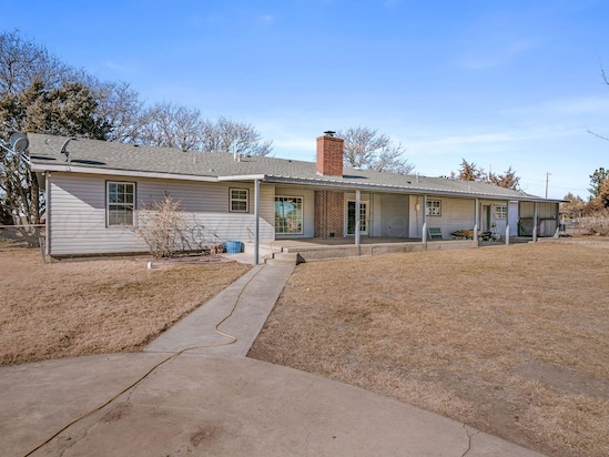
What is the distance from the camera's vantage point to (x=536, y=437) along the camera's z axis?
9.57 feet

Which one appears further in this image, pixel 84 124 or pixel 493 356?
pixel 84 124

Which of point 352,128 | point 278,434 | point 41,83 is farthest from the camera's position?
point 352,128

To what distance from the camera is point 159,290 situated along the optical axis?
8.07 metres

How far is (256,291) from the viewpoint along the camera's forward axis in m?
8.20

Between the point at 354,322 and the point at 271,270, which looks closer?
the point at 354,322

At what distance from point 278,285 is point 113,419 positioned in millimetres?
5903

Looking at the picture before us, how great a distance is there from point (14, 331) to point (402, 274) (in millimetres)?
8423

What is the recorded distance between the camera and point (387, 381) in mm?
3921

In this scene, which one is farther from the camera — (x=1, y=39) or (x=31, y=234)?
(x=1, y=39)

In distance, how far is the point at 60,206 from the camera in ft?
37.7

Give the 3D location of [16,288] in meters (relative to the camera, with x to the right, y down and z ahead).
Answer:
(-5.93, 1.24, 7.80)

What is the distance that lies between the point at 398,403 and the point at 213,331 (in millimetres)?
2987

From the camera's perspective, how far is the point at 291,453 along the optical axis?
2634 mm

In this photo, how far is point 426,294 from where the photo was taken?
8.05m

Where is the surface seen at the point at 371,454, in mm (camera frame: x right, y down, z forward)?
(446, 1516, 2625)

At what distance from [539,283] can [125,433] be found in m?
9.65

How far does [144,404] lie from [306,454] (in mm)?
1541

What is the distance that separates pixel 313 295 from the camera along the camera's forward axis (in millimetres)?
7849

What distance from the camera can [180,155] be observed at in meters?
15.7

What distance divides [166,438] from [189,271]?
7.95m

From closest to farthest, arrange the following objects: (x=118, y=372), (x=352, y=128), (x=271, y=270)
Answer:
1. (x=118, y=372)
2. (x=271, y=270)
3. (x=352, y=128)

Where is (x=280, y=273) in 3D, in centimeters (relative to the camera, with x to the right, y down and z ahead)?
(-66, 121, 1041)
